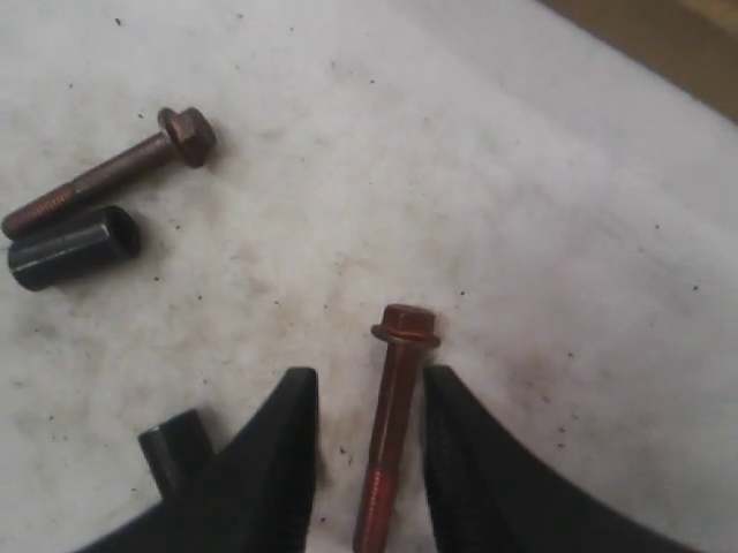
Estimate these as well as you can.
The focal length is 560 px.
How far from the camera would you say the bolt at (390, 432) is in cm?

16.4 cm

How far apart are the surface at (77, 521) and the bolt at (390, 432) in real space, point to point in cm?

10.5 cm

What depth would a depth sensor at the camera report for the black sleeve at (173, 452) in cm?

16.4 cm

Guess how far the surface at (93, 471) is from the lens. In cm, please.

18.1 cm

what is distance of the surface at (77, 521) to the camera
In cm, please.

18.1 cm

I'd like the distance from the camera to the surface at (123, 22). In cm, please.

19.1 cm

